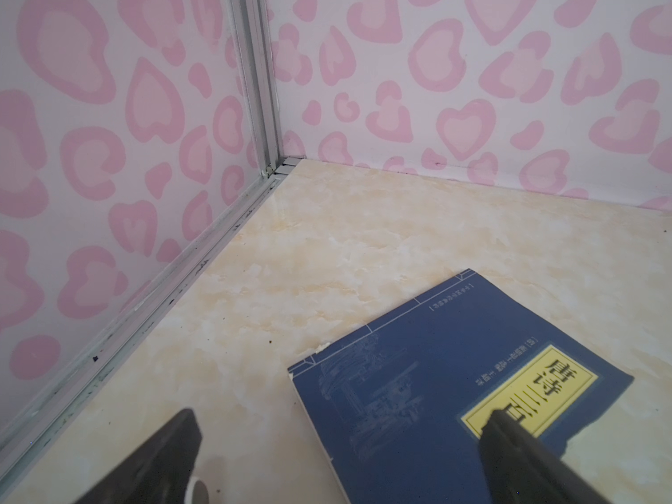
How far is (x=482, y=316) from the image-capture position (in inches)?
9.25

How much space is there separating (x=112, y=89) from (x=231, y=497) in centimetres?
32.0

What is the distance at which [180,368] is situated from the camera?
221 millimetres

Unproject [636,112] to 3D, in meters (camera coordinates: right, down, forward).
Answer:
(0.344, -0.149, 0.340)

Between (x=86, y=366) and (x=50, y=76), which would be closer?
(x=50, y=76)

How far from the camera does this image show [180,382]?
0.701ft

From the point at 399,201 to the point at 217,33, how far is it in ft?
0.978

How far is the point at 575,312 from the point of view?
25.1 cm

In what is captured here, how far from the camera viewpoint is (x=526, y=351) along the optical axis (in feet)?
0.687

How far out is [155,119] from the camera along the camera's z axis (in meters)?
0.318

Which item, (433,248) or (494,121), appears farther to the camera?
(494,121)

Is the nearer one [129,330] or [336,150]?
[129,330]

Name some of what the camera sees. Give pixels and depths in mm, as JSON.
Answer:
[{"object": "dark blue booklet", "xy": [431, 381], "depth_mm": 198}]

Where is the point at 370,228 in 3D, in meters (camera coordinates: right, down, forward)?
(0.039, -0.025, 0.341)

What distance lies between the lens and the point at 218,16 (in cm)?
37.0

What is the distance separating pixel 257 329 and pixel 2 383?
198mm

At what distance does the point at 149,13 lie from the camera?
292 mm

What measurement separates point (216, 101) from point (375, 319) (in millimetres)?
337
